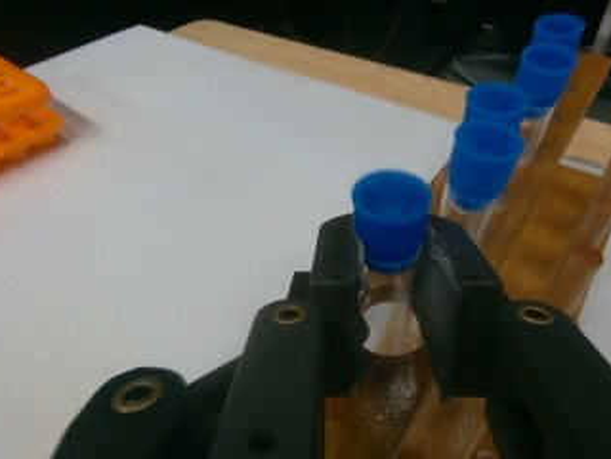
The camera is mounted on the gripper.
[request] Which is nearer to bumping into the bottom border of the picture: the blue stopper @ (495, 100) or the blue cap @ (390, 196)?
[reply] the blue cap
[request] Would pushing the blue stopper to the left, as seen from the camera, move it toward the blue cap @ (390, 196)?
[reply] yes
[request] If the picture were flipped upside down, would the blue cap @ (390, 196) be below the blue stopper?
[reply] no
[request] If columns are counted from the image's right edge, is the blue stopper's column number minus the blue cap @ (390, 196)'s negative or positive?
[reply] negative
